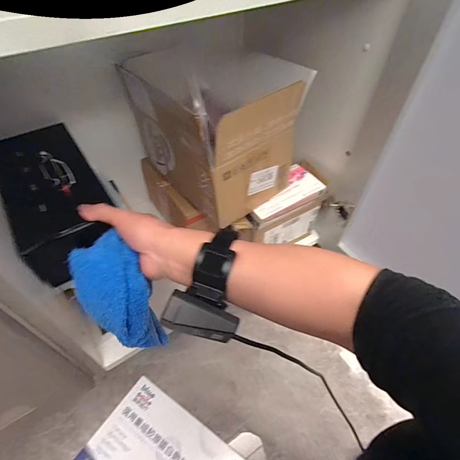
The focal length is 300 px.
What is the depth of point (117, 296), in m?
0.319
